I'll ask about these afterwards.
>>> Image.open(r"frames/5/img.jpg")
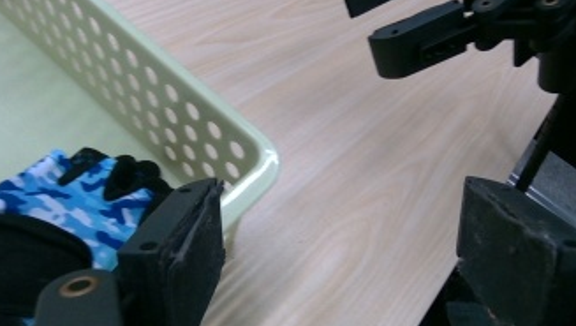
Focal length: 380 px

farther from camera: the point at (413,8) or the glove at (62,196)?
the point at (413,8)

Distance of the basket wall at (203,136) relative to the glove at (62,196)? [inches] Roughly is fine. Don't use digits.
three inches

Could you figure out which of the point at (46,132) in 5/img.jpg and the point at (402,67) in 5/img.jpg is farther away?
the point at (46,132) in 5/img.jpg

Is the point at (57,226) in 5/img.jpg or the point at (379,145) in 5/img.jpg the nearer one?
the point at (57,226) in 5/img.jpg

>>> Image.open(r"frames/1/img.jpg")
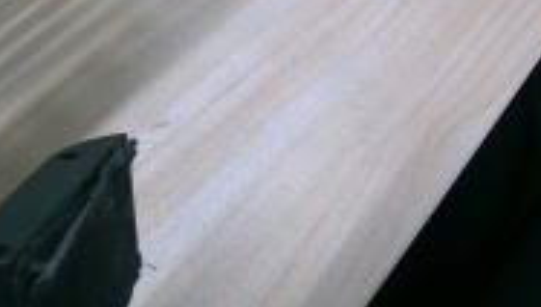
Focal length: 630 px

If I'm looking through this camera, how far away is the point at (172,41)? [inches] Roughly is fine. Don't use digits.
six inches

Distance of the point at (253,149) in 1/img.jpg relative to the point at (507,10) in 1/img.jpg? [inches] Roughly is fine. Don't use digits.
three inches

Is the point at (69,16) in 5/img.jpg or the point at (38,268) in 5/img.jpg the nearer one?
the point at (38,268) in 5/img.jpg

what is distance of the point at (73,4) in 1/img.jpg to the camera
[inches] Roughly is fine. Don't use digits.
six inches

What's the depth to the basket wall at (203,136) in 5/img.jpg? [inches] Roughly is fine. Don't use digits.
eight inches

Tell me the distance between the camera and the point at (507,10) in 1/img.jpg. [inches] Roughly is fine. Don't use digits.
seven inches

